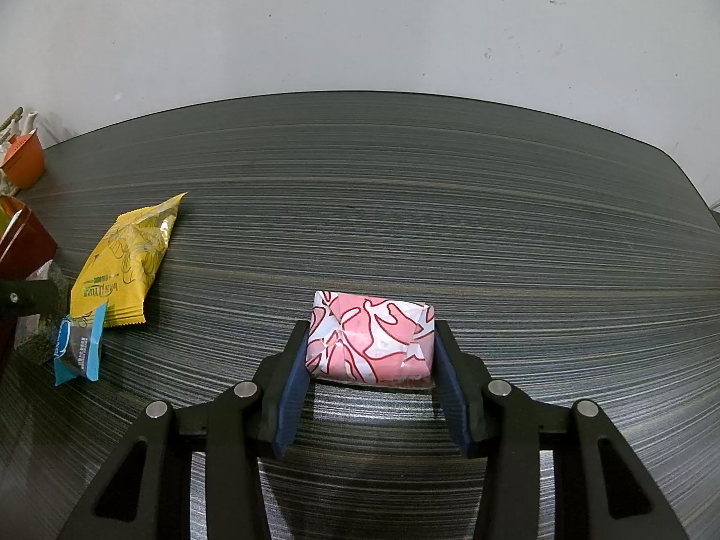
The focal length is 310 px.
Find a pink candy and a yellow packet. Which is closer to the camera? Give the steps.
Pink candy: pixel (367, 340), depth ≈ 10.9 cm
Yellow packet: pixel (118, 271), depth ≈ 13.5 cm
Compare the depths: 10.9 < 13.5
Answer: pink candy
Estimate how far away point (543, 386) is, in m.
0.12
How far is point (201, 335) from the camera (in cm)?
13.5
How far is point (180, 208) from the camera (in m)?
0.19
